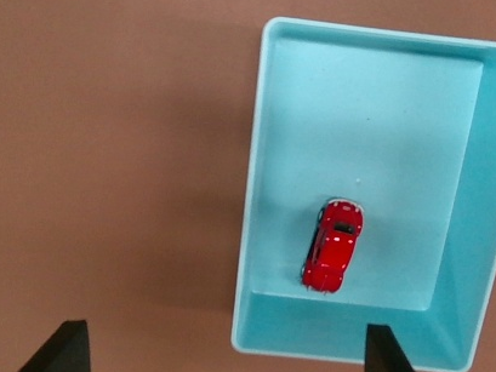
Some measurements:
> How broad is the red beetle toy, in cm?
Width-wise, the red beetle toy comes in at 4.4cm.
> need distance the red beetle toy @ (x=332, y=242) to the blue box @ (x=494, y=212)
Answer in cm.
Between the red beetle toy and the blue box, the distance is 15.6cm.
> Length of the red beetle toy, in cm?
Measured along its longest side, the red beetle toy is about 10.3cm.
